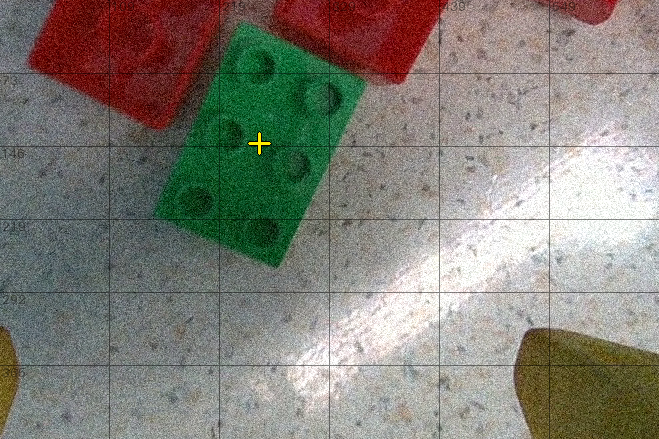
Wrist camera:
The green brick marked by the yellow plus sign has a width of 3.1 centimeters.
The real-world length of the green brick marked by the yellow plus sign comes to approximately 4.7 centimeters.
